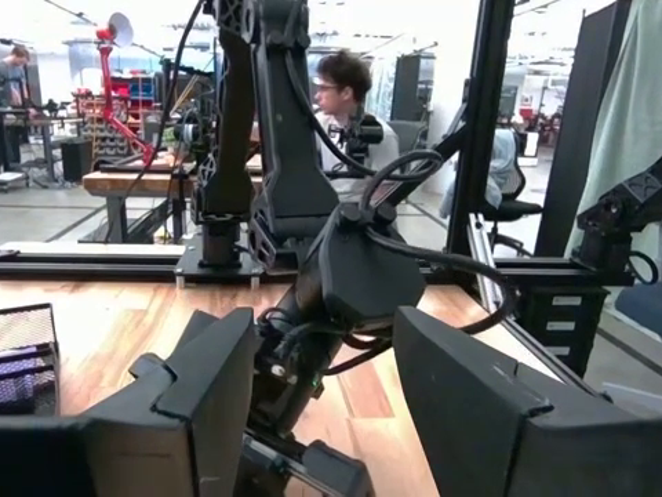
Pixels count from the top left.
(1) How far is the spot at pixel (113, 384) from me, looking through this camera (inches)? Format: JSON
Solution: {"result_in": 15.5}
(2) whats closer to the camera the spot at pixel (642, 193) or the spot at pixel (629, 55)
Format: JSON
Solution: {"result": "spot at pixel (642, 193)"}
(3) Who's closer to the camera, the spot at pixel (54, 141) or the spot at pixel (73, 269)? Format: JSON
Solution: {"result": "spot at pixel (73, 269)"}
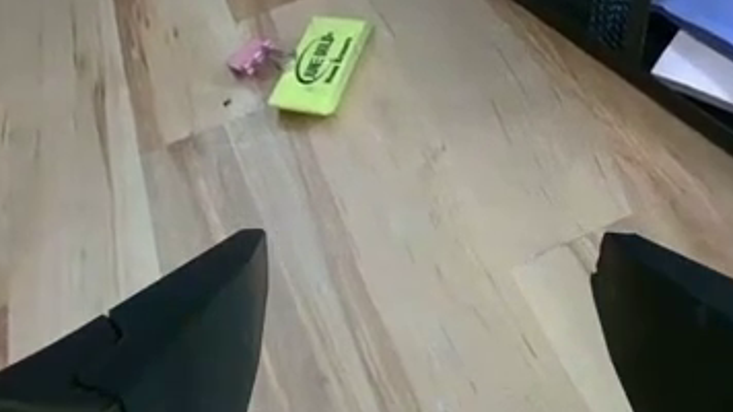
(4) How far is the spot at pixel (449, 31) from me, looking through this camera (inches)? Format: JSON
Solution: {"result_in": 9.2}
(5) whats closer to the camera the spot at pixel (639, 293) or the spot at pixel (143, 252)
Format: JSON
Solution: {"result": "spot at pixel (639, 293)"}
(6) Who's closer to the camera, the spot at pixel (213, 33) or the spot at pixel (614, 357)? Format: JSON
Solution: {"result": "spot at pixel (614, 357)"}
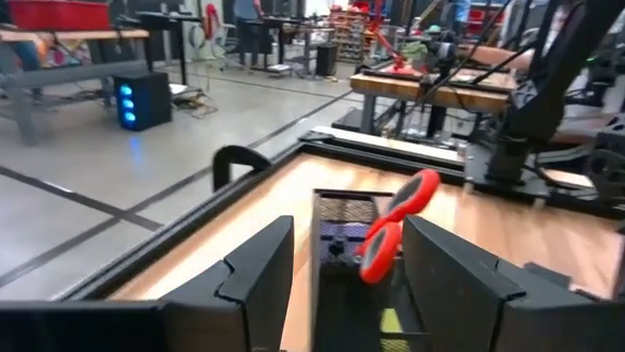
(7) How far is the spot at pixel (330, 173) from me, looking through this camera (inches)? Format: JSON
Solution: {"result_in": 23.7}
(8) whats closer to the camera the spot at pixel (97, 188) or the spot at pixel (80, 116)
Format: JSON
Solution: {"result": "spot at pixel (97, 188)"}
(9) Who's closer to the camera, the spot at pixel (65, 43) or the spot at pixel (2, 247)? Format: JSON
Solution: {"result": "spot at pixel (2, 247)"}
